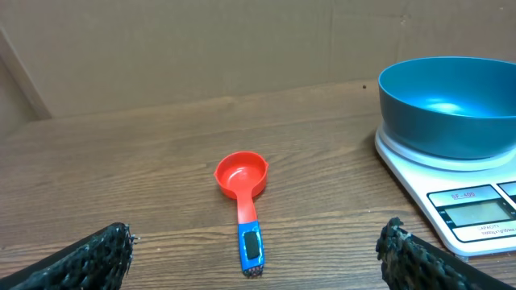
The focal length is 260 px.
1. How far should you strafe to line up with the blue bowl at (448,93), in inches? Answer in a sentence.
I'd say 10.3 inches to the right.
2. How far should you strafe to line up with the white scale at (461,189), in inches? Answer in a sentence.
I'd say 8.2 inches to the right.
3. How far should you strafe to line up with the blue handle, in inches? Answer in a sentence.
I'd say 0.3 inches to the left.
4. How far should you strafe to line up with the scoop at (240,172), in inches? Answer in a sentence.
I'd say 0.9 inches to the left.
5. Along the approach direction, how far is the scoop at (240,172) past the fingertips, in inches? Tell me briefly.
Looks like 8.6 inches.
6. Does the TCP fall short of the blue handle after 6 inches along its heading?
No
